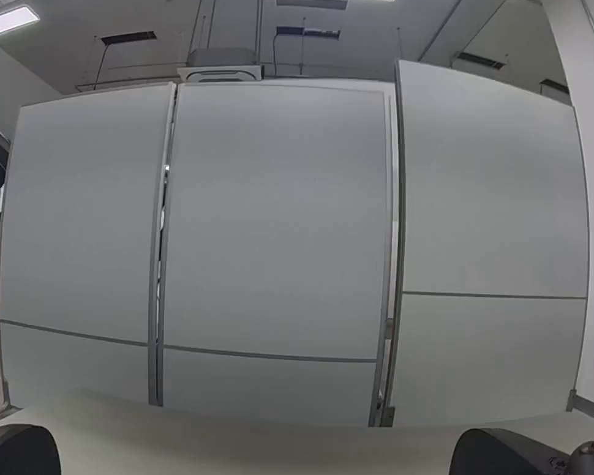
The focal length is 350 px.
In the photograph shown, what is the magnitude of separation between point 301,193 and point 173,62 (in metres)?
7.200

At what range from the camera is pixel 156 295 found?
139.9cm

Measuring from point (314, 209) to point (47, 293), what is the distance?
133.0cm

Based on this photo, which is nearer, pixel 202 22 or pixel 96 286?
pixel 96 286

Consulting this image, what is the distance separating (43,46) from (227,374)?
26.606 ft

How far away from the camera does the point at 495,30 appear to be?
207.28 inches

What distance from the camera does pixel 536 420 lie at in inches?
38.87

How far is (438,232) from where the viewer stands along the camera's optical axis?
145.7 cm

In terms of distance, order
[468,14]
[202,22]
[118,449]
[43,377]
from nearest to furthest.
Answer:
1. [118,449]
2. [43,377]
3. [468,14]
4. [202,22]

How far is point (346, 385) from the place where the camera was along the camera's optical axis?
4.591 ft

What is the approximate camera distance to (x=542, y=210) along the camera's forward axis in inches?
59.35

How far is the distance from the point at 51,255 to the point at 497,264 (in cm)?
211.7

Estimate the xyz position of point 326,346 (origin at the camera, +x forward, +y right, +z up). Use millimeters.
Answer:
(1412, 130, -457)

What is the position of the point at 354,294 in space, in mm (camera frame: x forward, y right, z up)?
(1436, 242, -235)

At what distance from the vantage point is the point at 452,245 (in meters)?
1.456

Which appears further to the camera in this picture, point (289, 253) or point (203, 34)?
point (203, 34)

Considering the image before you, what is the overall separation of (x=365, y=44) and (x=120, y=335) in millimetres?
7122

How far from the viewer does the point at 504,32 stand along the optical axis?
206.10 inches

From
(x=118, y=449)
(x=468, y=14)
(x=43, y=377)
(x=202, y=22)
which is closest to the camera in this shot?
(x=118, y=449)

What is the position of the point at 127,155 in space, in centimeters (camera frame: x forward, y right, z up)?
(144.6, -77.1, 39.2)

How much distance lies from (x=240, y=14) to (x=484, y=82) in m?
5.521

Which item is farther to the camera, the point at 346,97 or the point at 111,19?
the point at 111,19

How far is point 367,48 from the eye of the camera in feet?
21.568
